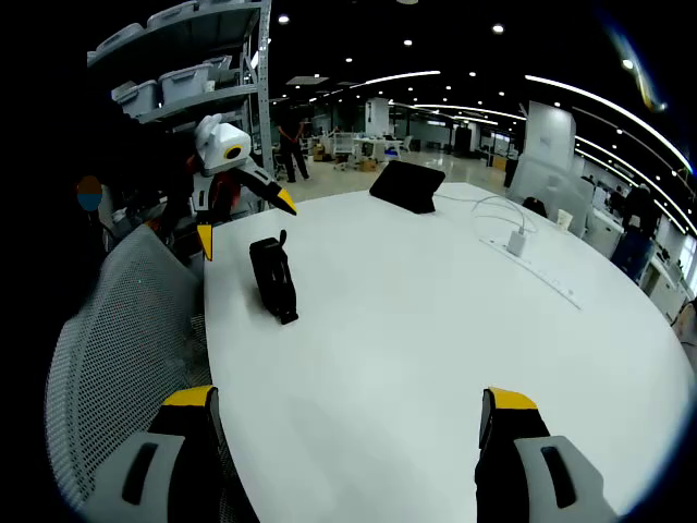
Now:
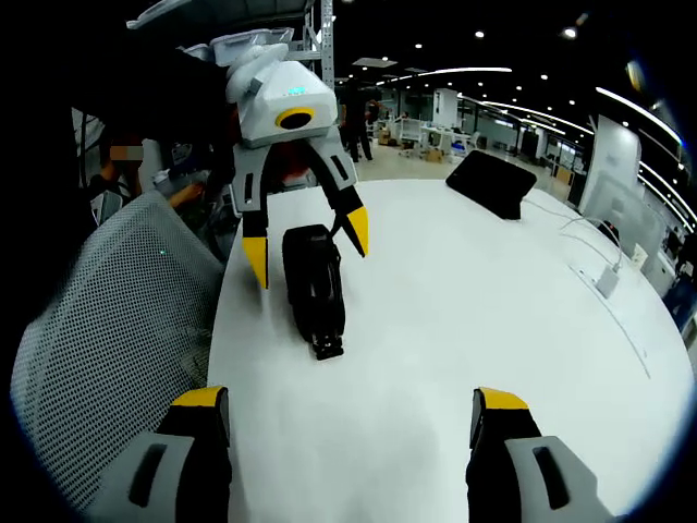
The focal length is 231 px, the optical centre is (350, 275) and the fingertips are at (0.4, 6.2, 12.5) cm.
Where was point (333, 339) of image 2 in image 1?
[290, 310]
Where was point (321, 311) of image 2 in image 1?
[279, 290]
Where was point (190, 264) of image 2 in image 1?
[176, 279]
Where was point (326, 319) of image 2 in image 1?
[283, 295]
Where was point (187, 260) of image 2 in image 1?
[174, 277]
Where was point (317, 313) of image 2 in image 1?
[276, 292]
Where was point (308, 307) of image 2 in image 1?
[271, 288]
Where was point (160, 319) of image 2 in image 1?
[164, 319]
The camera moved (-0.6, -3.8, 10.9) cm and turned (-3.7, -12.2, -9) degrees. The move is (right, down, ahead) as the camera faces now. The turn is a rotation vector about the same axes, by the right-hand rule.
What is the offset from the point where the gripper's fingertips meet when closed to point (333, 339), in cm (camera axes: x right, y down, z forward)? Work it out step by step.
Same point in image 1: (290, 310)
Lens distortion: small
Without the rotation = (290, 310) rotated by (3.7, 12.2, 9) degrees = (337, 288)
Parallax in y = 288 − 339 = -51 px
Pixels from centre = 288 − 275 = 13 px
Depth = (focal length × move down − pixels from centre × move ahead) / parallax = (231 × (-3.8) − 13 × 10.9) / (-51) = (-877.8 − 141.7) / (-51) = -1019.5 / (-51) = 20.0 cm
Right of the camera ≈ -1.5 cm
Down from the camera ≈ 5.7 cm
Offset = (right, down, depth) − fingertips = (-1.5, 5.7, 20.0) − (0.4, 6.2, 12.5) = (-1.9, -0.5, 7.5) cm
Between the fingers? no
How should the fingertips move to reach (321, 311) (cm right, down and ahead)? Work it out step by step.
Same point in image 1: (279, 290)
Lens distortion: small
Without the rotation = (279, 290) rotated by (3.7, 12.2, 9) degrees = (330, 268)
Parallax in y = 268 − 311 = -43 px
Pixels from centre = 268 − 275 = -7 px
Depth = (focal length × move down − pixels from centre × move ahead) / parallax = (231 × (-3.8) − (-7) × 10.9) / (-43) = (-877.8 − (-76.3)) / (-43) = -801.5 / (-43) = 18.6 cm
Right of the camera = (x − centre x) × depth / focal length = (321 − 350) × 18.6 / 231 = -2.3 cm
Down from the camera = (y − centre y) × depth / focal length = (311 − 275) × 18.6 / 231 = 2.9 cm
Offset = (right, down, depth) − fingertips = (-2.3, 2.9, 18.6) − (0.4, 6.2, 12.5) = (-2.7, -3.3, 6.1) cm
Between the fingers? no
